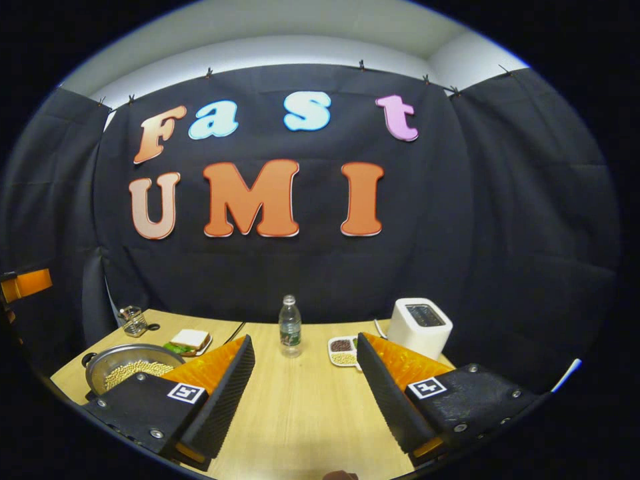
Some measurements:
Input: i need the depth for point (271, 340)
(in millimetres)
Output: Its depth is about 600 millimetres.
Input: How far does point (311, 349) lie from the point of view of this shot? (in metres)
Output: 0.562 metres from the camera.
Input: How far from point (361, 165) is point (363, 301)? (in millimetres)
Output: Approximately 587 millimetres.
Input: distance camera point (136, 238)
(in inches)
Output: Roughly 26.3 inches from the viewpoint.
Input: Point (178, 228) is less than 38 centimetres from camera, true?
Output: No.
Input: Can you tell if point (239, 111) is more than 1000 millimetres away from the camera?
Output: No.
